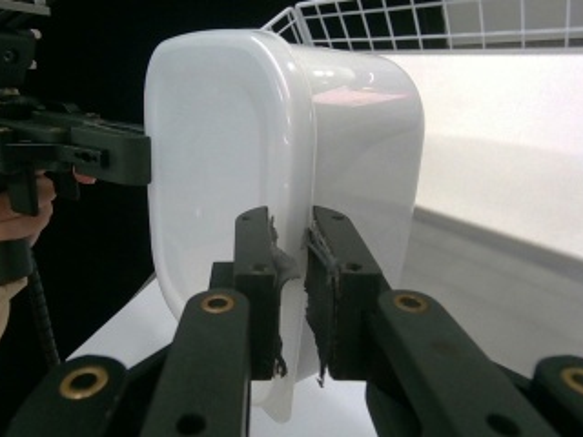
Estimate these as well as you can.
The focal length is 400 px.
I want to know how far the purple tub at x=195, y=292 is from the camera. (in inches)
I can't see the purple tub here.
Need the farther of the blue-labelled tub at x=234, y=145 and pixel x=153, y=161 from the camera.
I can't find the blue-labelled tub in this picture.
Can the camera see the tub right now? Return a boolean.
true
